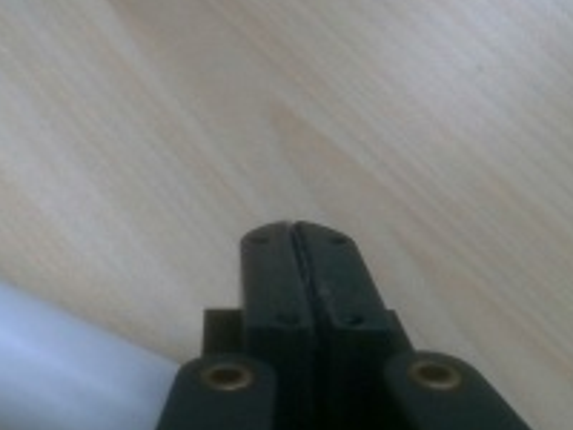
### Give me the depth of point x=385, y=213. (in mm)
167mm

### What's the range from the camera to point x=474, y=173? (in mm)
182mm

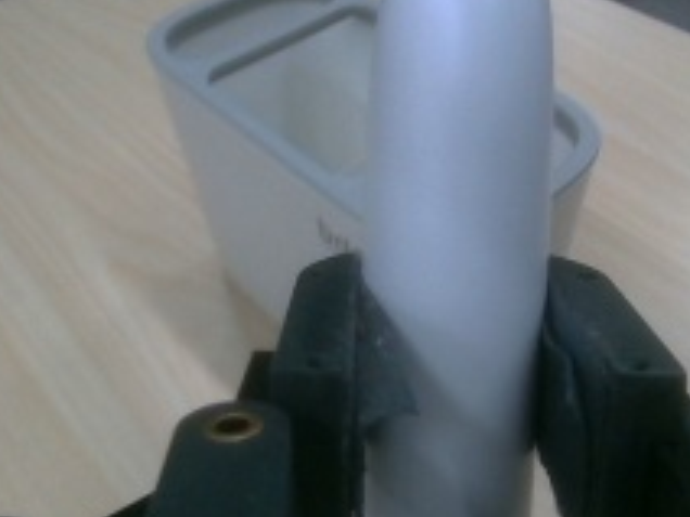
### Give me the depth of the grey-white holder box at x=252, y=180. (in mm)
223mm

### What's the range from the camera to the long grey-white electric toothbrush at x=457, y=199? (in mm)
83mm

